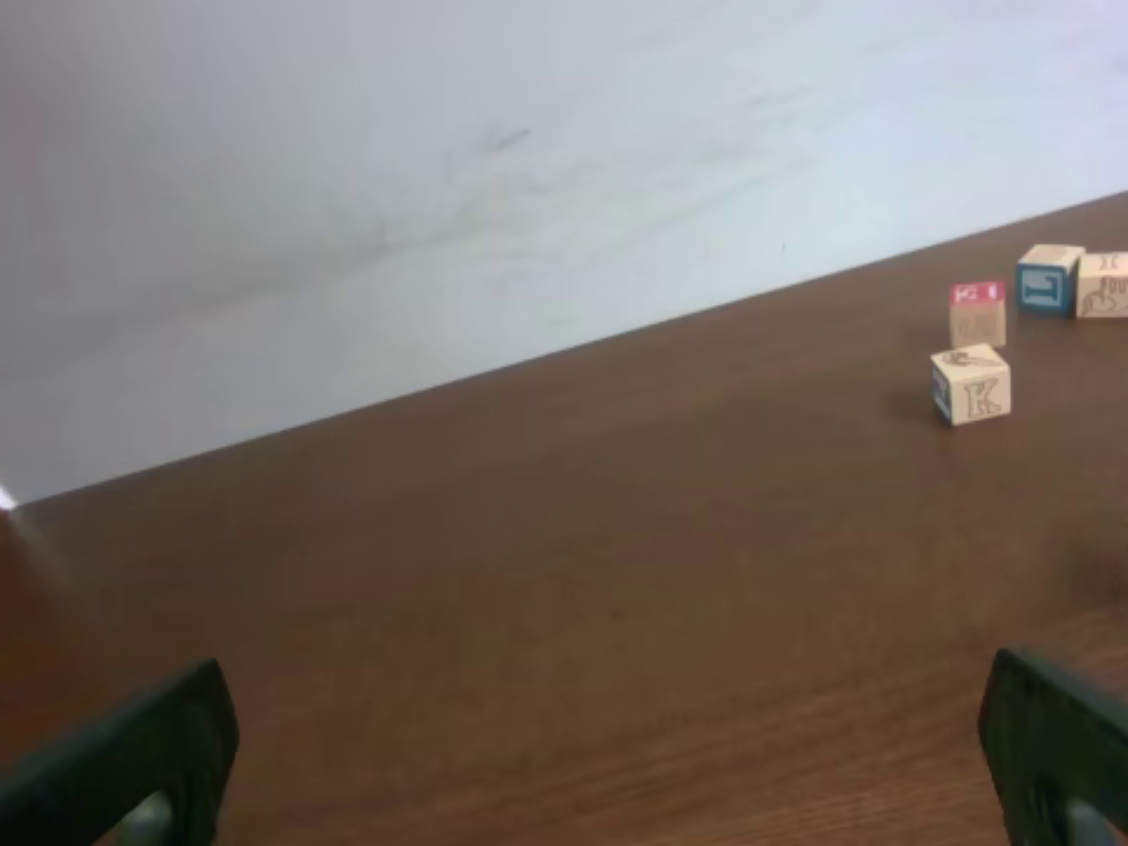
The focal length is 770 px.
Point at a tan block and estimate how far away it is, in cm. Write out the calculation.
Pixel: (1110, 280)
Edges: (1109, 254), (1109, 316)
Size in pixels = 316 - 254 = 62 px
True size ≈ 3.6 cm
Depth = focal length · true size / size in pixels = 770 · 3.6 / 62 = 44.7 cm
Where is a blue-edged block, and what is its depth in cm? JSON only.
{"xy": [1042, 280], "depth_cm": 47.2}
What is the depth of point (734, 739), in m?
0.284
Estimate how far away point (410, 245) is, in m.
0.580
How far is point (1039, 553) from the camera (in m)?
0.318
